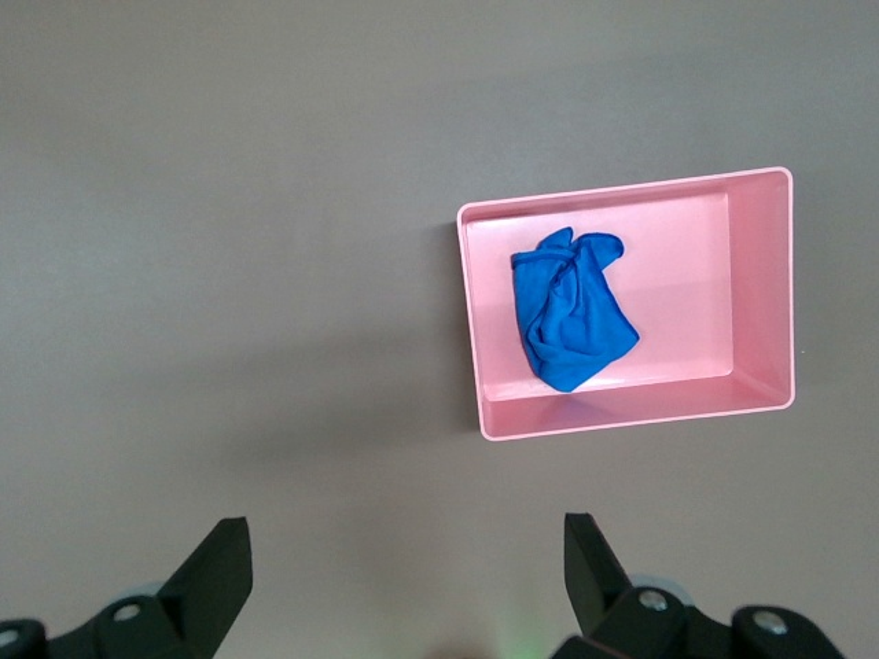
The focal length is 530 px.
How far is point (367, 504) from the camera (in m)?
0.67
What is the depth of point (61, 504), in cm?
67.9
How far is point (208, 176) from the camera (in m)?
0.61
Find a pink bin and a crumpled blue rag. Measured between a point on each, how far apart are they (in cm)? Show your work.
Pink bin: pixel (769, 294), depth: about 55.0 cm
Crumpled blue rag: pixel (570, 309), depth: about 59.3 cm
Gap across the image: about 19.9 cm
Depth gap = 59.3 - 55.0 = 4.3 cm
Total distance = sqrt(gap across the image^2 + depth gap^2) = sqrt(19.9^2 + 4.3^2) = 20.4 cm
